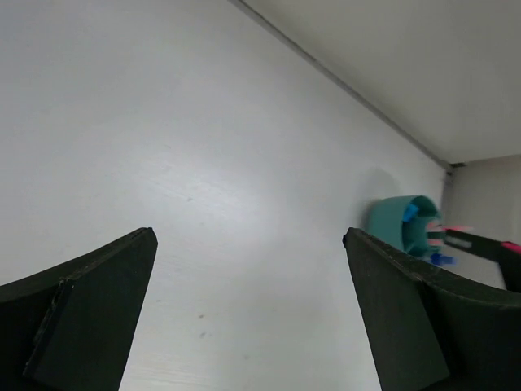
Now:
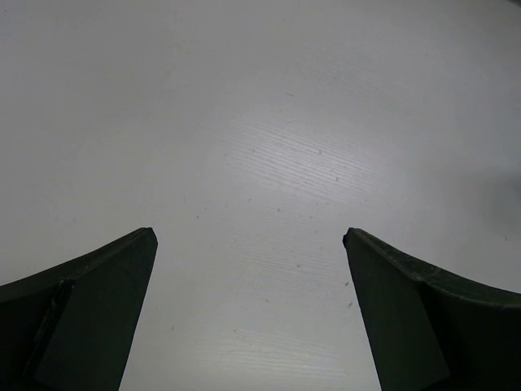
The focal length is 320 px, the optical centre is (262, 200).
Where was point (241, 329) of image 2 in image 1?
hidden
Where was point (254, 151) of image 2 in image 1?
[127, 194]
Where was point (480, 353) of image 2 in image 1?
on the gripper
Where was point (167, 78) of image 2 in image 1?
[44, 116]
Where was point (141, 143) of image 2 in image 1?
[5, 177]
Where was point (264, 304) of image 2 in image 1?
hidden
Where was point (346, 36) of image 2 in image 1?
[224, 102]
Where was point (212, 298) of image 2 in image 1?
hidden
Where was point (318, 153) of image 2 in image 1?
[188, 200]
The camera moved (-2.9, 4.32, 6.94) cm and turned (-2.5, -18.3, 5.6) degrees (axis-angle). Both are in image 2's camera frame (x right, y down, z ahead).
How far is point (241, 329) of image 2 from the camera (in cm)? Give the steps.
In image 1: hidden, so can't triangulate
Estimated depth ≈ 37.5 cm
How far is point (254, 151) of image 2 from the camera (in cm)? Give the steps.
In image 1: (127, 194)
Lens distortion: small
With the camera's turn undone = (127, 194) rotated by (2.5, 18.3, -5.6) degrees = (236, 188)
Disparity in y = 188 - 151 = 37 px
Pixels from centre = 188 - 200 = -12 px
Depth = (focal length · move down - pixels from centre · move ahead) / disparity = (320 · 4.32 - (-12) · 6.94) / 37 = (1382.4 - (-83.28)) / 37 = 1465.68 / 37 = 39.6 cm
